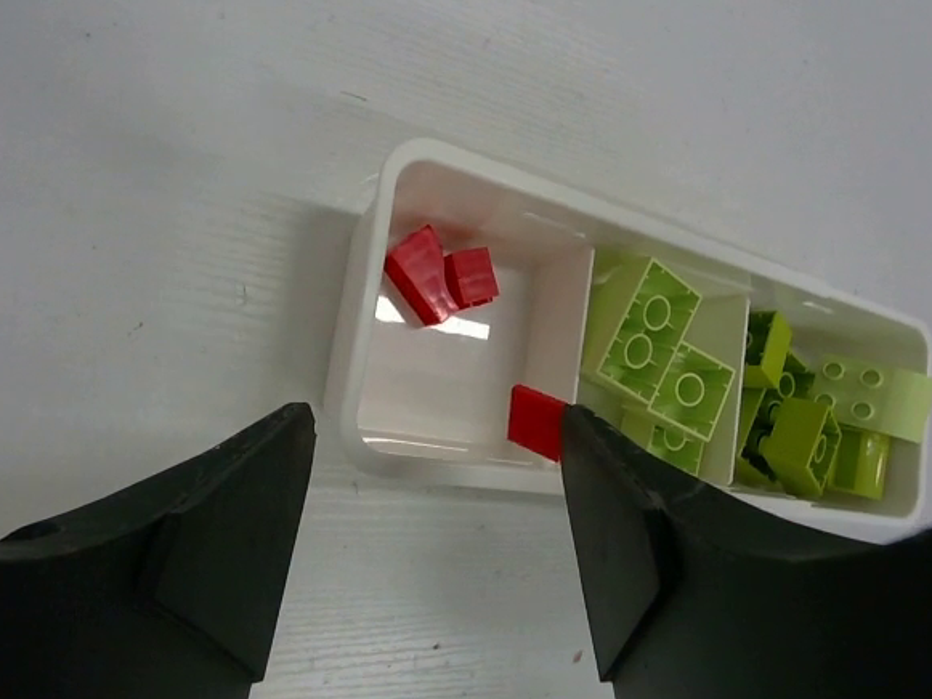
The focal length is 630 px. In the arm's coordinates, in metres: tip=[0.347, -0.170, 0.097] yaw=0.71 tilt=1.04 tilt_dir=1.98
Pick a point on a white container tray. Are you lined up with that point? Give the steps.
White container tray: pixel (417, 396)
Spot straight below the gripper: (342, 412)
Offset right in the picture ≈ 0.029 m
Offset up in the picture ≈ 0.006 m
Picture right, in the arm's axes = (cos(yaw), sin(yaw)) = (cos(0.71), sin(0.71)) = (0.758, 0.652)
Picture up, in the arm's axes = (-sin(yaw), cos(yaw)) = (-0.652, 0.758)
Move = offset right * picture right + offset up * picture up = 0.029 * (0.758, 0.652) + 0.006 * (-0.652, 0.758) = (0.018, 0.023) m
Target = tip + move = (0.347, -0.170) + (0.018, 0.023) = (0.365, -0.147) m
Length of the move = sqrt(0.018^2 + 0.023^2) = 0.029 m
Lined up (within 0.02 m)? 0.029 >= 0.02, so no
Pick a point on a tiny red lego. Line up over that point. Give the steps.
Tiny red lego: pixel (413, 263)
Spot straight below the gripper: (342, 412)
Offset right in the picture ≈ 0.019 m
Offset up in the picture ≈ 0.052 m
Picture right, in the arm's axes = (cos(yaw), sin(yaw)) = (cos(0.71), sin(0.71)) = (0.758, 0.652)
Picture up, in the arm's axes = (-sin(yaw), cos(yaw)) = (-0.652, 0.758)
Move = offset right * picture right + offset up * picture up = 0.019 * (0.758, 0.652) + 0.052 * (-0.652, 0.758) = (-0.020, 0.052) m
Target = tip + move = (0.347, -0.170) + (-0.020, 0.052) = (0.327, -0.118) m
Length of the move = sqrt((-0.020)^2 + 0.052^2) = 0.056 m
Lined up to begin with (within 0.02 m)? 0.056 >= 0.02, so no
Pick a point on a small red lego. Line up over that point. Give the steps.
Small red lego: pixel (534, 412)
Spot straight below the gripper: (342, 412)
Offset right in the picture ≈ 0.023 m
Offset up in the picture ≈ 0.000 m
Picture right, in the arm's axes = (cos(yaw), sin(yaw)) = (cos(0.71), sin(0.71)) = (0.758, 0.652)
Picture up, in the arm's axes = (-sin(yaw), cos(yaw)) = (-0.652, 0.758)
Move = offset right * picture right + offset up * picture up = 0.023 * (0.758, 0.652) + 0.000 * (-0.652, 0.758) = (0.017, 0.015) m
Target = tip + move = (0.347, -0.170) + (0.017, 0.015) = (0.364, -0.155) m
Length of the move = sqrt(0.017^2 + 0.015^2) = 0.023 m
Lined up to begin with (within 0.02 m)? 0.023 >= 0.02, so no
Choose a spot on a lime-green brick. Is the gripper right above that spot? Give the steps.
Lime-green brick: pixel (642, 311)
Spot straight below the gripper: (342, 412)
Offset right in the picture ≈ 0.097 m
Offset up in the picture ≈ 0.036 m
Picture right, in the arm's axes = (cos(yaw), sin(yaw)) = (cos(0.71), sin(0.71)) = (0.758, 0.652)
Picture up, in the arm's axes = (-sin(yaw), cos(yaw)) = (-0.652, 0.758)
Move = offset right * picture right + offset up * picture up = 0.097 * (0.758, 0.652) + 0.036 * (-0.652, 0.758) = (0.050, 0.091) m
Target = tip + move = (0.347, -0.170) + (0.050, 0.091) = (0.397, -0.079) m
Length of the move = sqrt(0.050^2 + 0.091^2) = 0.104 m
Lined up (within 0.02 m)? 0.104 >= 0.02, so no
